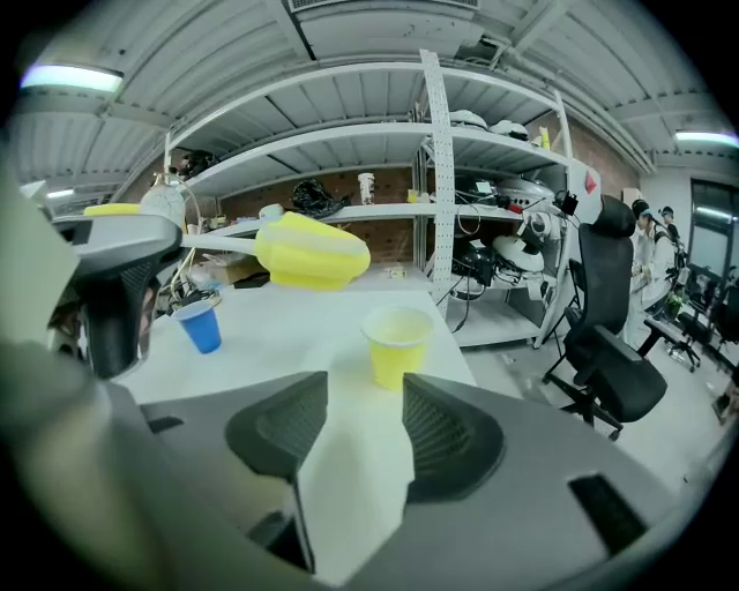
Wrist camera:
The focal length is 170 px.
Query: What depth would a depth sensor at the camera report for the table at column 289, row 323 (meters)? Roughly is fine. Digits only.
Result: 0.33
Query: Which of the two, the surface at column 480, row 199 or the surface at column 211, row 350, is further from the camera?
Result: surface at column 480, row 199
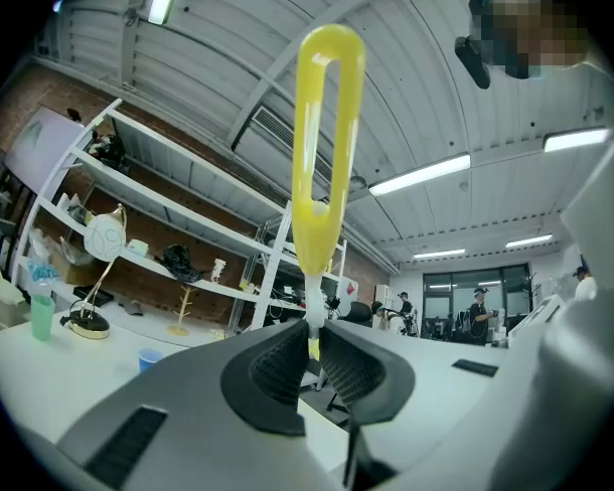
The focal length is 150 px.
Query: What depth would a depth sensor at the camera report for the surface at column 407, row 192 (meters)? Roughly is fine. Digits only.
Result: 2.10
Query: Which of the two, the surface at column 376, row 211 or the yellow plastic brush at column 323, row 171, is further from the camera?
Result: surface at column 376, row 211
